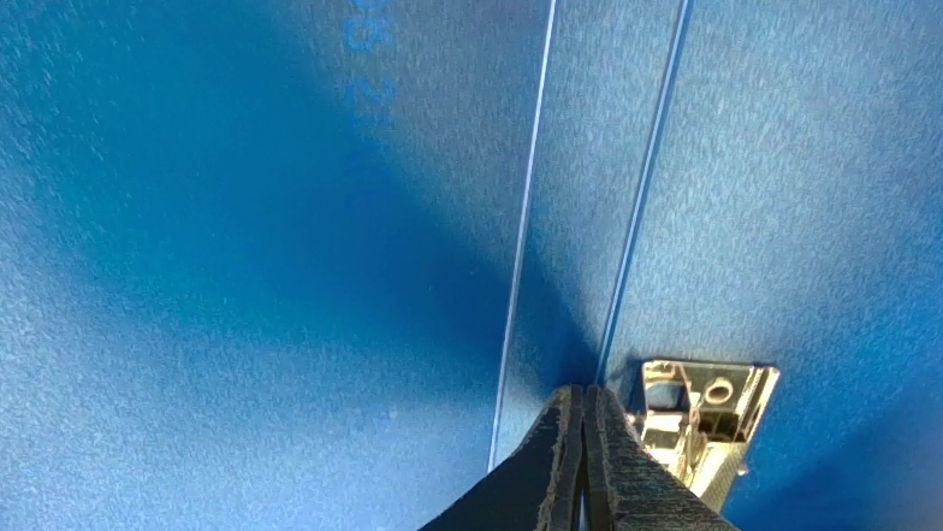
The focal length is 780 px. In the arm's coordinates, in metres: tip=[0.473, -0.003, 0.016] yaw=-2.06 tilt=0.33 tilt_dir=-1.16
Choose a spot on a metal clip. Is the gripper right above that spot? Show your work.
Metal clip: at (705, 399)
Spot straight below the gripper: (580, 400)
Offset right in the image ≈ 0.026 m
Offset up in the image ≈ -0.003 m
Image right, in the arm's axes = (cos(yaw), sin(yaw)) = (cos(-2.06), sin(-2.06)) = (-0.470, -0.883)
Image up, in the arm's axes = (-sin(yaw), cos(yaw)) = (0.883, -0.470)
Move = offset right × image right + offset up × image up = 0.026 × (-0.470, -0.883) + (-0.003) × (0.883, -0.470) = (-0.015, -0.022) m
Target = tip + move = (0.473, -0.003) + (-0.015, -0.022) = (0.458, -0.025) m
Length of the move = √((-0.015)² + (-0.022)²) = 0.027 m
Lined up (within 0.02 m)? 0.027 ≥ 0.02, so no
